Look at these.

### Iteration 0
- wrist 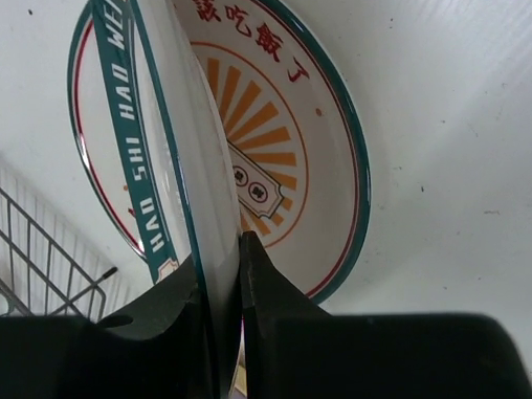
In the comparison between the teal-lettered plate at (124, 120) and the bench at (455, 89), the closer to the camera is the bench.
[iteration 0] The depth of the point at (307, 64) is 6.9 in.
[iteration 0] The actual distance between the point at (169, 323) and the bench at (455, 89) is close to 5.4 in.

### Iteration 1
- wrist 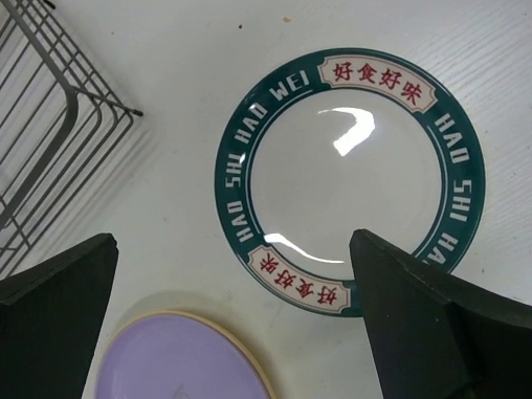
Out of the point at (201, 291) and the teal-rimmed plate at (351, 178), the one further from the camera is the point at (201, 291).
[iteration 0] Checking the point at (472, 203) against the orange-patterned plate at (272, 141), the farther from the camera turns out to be the orange-patterned plate at (272, 141).
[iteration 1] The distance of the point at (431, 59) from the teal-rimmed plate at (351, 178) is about 4.2 in.
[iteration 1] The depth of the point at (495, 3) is 11.5 in.
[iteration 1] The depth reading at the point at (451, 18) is 11.9 in.
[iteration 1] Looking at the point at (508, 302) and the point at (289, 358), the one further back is the point at (289, 358).
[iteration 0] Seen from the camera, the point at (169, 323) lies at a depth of 2.8 in.
